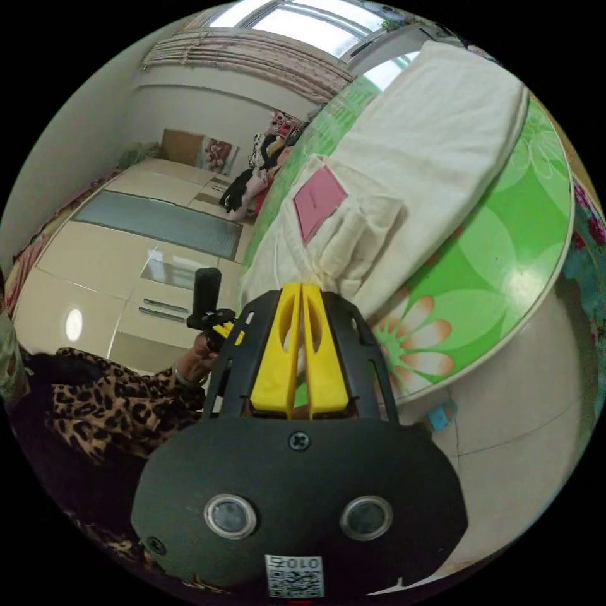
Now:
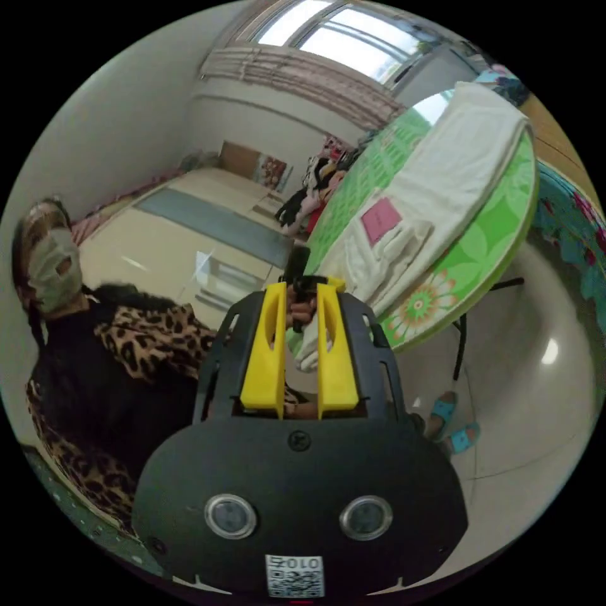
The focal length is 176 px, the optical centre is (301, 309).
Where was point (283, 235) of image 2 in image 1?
[230, 221]
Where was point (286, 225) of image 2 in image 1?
[232, 211]
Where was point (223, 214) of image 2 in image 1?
[163, 209]
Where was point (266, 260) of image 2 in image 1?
[212, 253]
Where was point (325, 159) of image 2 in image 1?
[273, 136]
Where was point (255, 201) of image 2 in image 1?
[199, 188]
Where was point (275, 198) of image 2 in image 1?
[221, 182]
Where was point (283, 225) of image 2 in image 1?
[229, 210]
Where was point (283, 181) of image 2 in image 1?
[229, 163]
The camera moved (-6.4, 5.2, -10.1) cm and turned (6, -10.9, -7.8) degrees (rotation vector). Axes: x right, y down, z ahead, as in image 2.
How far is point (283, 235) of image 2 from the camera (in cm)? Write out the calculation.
In image 1: (230, 221)
Lens distortion: too large to triangulate
Estimated depth ~ 162.6 cm
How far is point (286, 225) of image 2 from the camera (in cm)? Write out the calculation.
In image 1: (232, 211)
Lens distortion: too large to triangulate
Estimated depth ~ 160.3 cm
